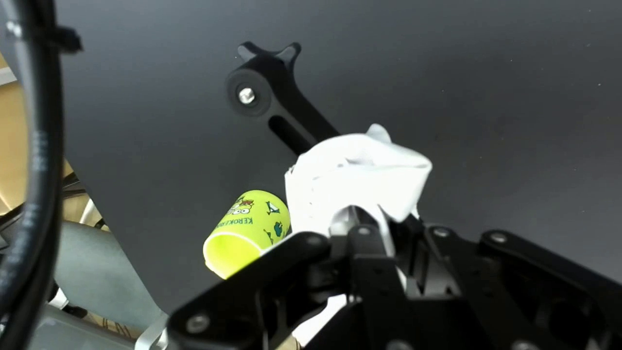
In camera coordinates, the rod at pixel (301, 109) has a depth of one hundred seventy-two millimetres.
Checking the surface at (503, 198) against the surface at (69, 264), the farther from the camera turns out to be the surface at (69, 264).
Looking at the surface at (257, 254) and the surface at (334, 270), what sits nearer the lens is the surface at (334, 270).
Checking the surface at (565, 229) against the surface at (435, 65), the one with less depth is the surface at (435, 65).
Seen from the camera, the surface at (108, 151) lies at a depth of five hundred thirty-seven millimetres.
